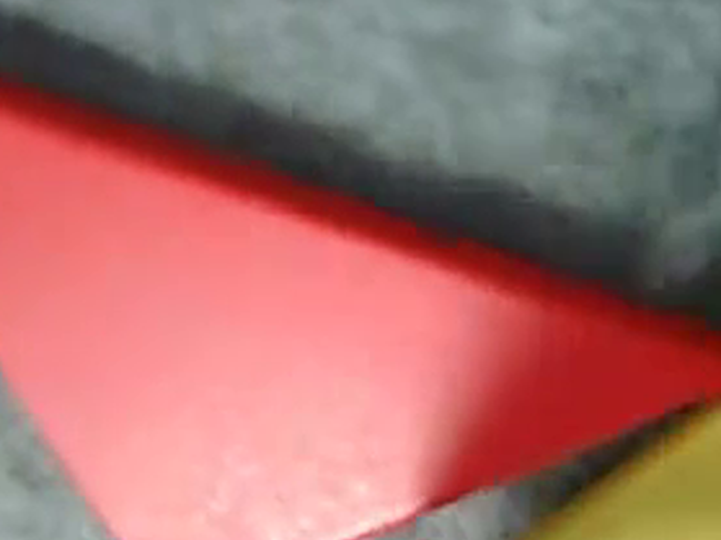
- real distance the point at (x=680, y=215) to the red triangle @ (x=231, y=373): 1.8 inches
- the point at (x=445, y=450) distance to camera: 4.4 inches
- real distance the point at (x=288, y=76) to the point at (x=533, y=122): 1.0 inches
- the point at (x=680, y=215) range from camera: 4.2 inches
